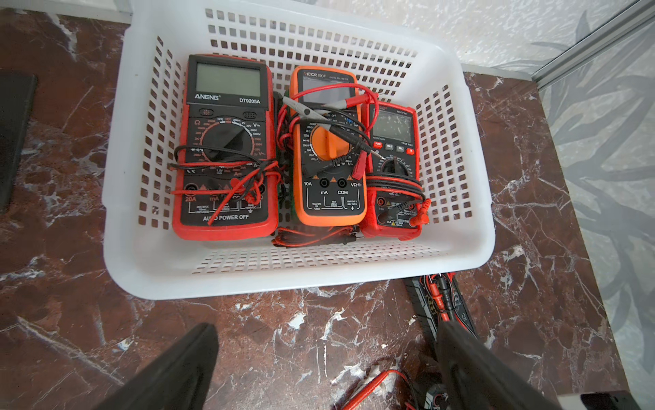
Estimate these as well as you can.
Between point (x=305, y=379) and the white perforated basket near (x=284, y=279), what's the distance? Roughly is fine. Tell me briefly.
Straight line: 0.16 m.
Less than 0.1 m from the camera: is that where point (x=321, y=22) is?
No.
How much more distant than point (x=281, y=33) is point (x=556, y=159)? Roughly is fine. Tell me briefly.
By about 0.22 m.
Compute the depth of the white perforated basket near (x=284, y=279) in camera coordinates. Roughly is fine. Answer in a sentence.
The white perforated basket near (x=284, y=279) sits about 0.18 m away.
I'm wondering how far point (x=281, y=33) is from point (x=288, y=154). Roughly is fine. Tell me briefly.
About 0.12 m.
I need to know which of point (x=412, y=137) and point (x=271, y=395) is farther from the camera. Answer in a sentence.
My answer is point (x=412, y=137).
